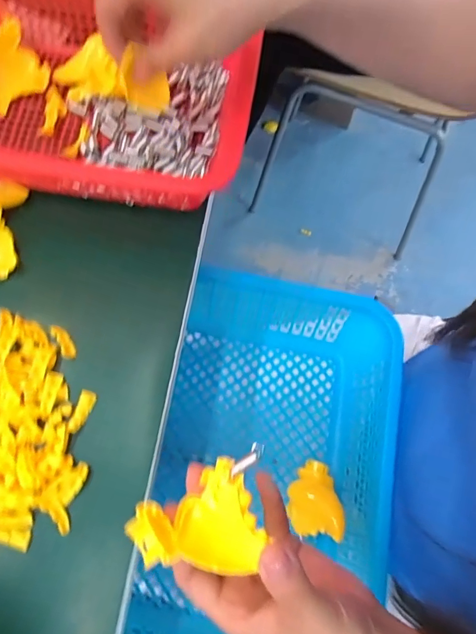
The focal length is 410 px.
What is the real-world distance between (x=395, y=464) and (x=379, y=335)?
0.121m

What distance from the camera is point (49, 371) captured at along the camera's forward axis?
305 mm

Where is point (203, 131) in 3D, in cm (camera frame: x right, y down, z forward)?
(-3.2, -17.0, 40.2)

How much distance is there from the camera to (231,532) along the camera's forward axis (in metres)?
0.206

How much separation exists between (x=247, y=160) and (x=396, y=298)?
2.129 ft

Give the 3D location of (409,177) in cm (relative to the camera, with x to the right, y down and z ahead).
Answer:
(59.3, -47.3, 149.3)

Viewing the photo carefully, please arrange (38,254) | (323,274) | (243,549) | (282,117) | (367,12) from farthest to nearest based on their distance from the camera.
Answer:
(282,117) > (323,274) > (38,254) > (367,12) > (243,549)

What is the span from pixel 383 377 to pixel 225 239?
88.8 centimetres

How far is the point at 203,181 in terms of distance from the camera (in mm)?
306

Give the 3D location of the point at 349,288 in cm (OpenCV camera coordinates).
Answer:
(32.1, -7.8, 120.6)

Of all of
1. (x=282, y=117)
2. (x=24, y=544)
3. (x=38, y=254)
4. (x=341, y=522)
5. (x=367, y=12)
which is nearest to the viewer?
(x=24, y=544)

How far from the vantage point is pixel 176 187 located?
0.307 m

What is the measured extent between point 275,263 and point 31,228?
88.9 cm

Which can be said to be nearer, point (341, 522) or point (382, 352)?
point (341, 522)

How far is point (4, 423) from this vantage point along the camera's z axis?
0.278 meters

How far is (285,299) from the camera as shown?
0.415 m

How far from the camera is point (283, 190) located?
1.546 metres

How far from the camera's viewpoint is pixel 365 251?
1.258 meters

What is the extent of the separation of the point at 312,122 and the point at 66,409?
1.404 m

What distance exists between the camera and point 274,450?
420 millimetres

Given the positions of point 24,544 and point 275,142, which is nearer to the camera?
point 24,544

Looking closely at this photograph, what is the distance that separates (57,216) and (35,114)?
103 millimetres

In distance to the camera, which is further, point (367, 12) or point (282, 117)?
point (282, 117)
